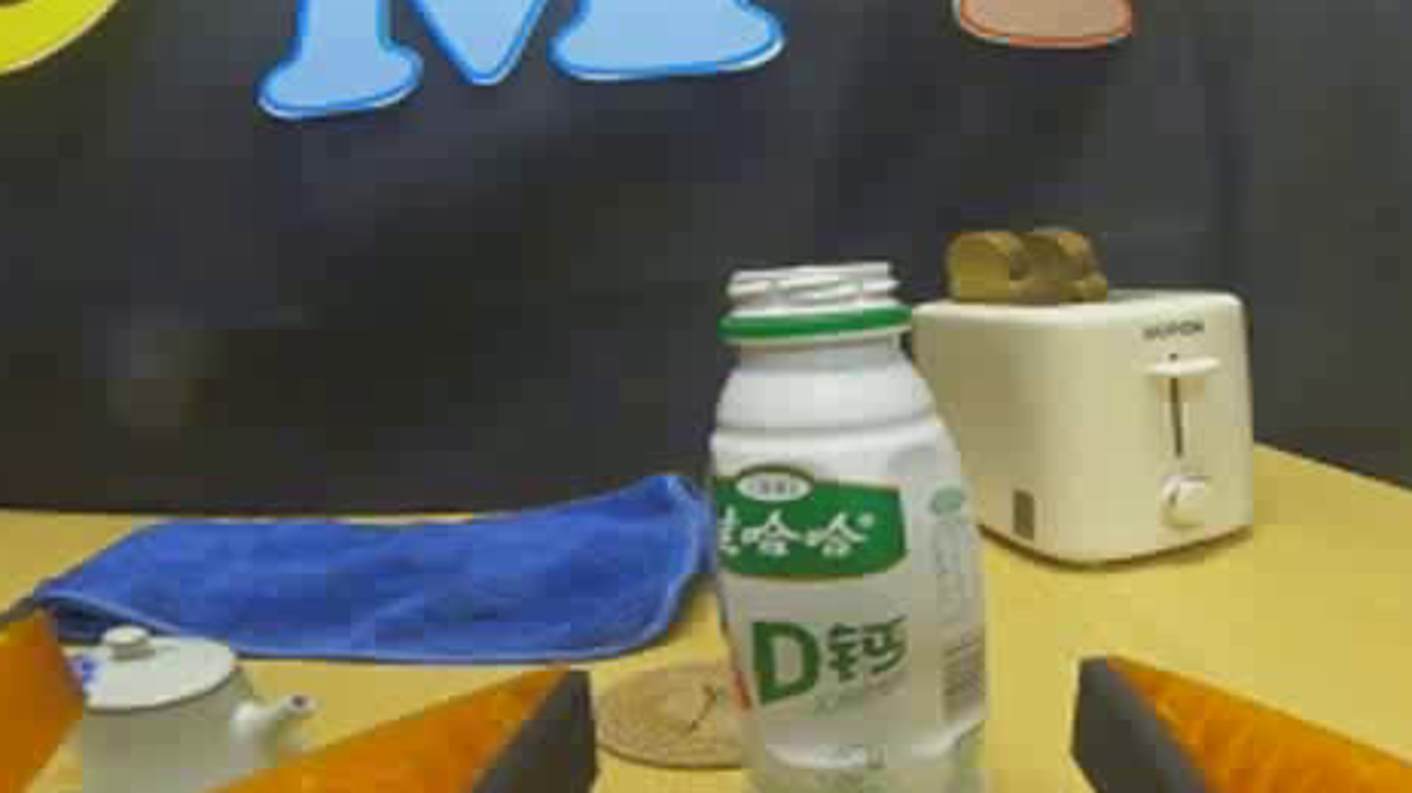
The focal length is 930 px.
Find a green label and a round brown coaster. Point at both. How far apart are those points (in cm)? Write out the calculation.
Green label: at (800, 529), depth ≈ 19.7 cm
Round brown coaster: at (663, 721), depth ≈ 30.0 cm
Offset across the image ≈ 10.8 cm
Depth offset = 30.0 - 19.7 = 10.3 cm
Straight-line distance = √(offset across the image² + depth offset²) = √(10.8² + 10.3²) = 14.9 cm
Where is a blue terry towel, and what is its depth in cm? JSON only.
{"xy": [541, 584], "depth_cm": 41.1}
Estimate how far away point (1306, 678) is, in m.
0.28
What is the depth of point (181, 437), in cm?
58.8
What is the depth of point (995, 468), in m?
0.49
